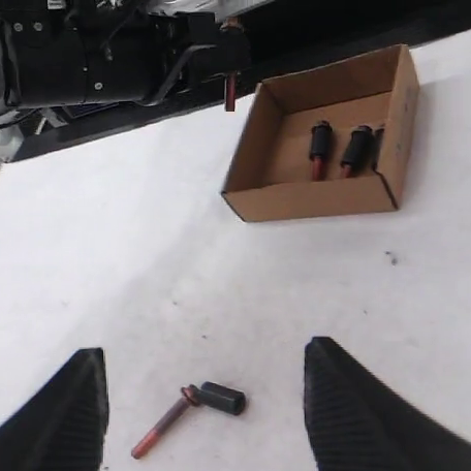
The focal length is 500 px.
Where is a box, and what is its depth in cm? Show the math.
Pixel: (317, 199)
Endpoints: (240, 140), (415, 126)
Size in the image = sqrt((415 - 240)**2 + (140 - 126)**2) = 176 px
True size ~ 15.8 cm
Distance = focal length * true size / size in the image = 500 * 15.8 / 176 = 44.9 cm
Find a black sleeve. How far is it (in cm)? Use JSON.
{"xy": [223, 396], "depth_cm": 38.2}
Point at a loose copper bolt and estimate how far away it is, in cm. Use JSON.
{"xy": [162, 424], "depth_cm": 40.7}
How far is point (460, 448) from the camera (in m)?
0.068
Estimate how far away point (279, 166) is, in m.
0.505
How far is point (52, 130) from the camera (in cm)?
86.1
